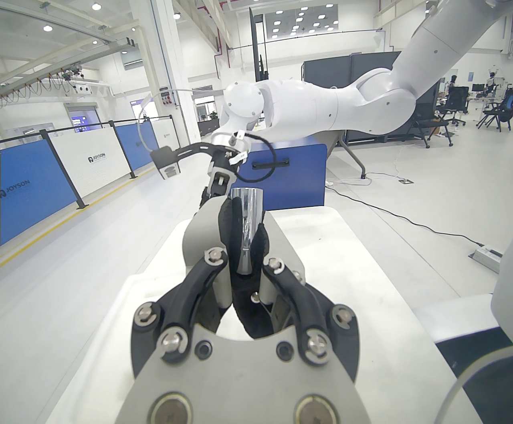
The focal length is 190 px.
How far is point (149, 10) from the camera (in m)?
3.944
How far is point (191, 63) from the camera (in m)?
6.280
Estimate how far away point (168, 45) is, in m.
4.348
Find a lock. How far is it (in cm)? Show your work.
Pixel: (247, 212)
Opposite edges: (247, 187), (247, 274)
Size in the image = 274 - 187 = 87 px
True size ~ 4.9 cm
Depth = focal length * true size / size in the image = 190 * 4.9 / 87 = 10.7 cm
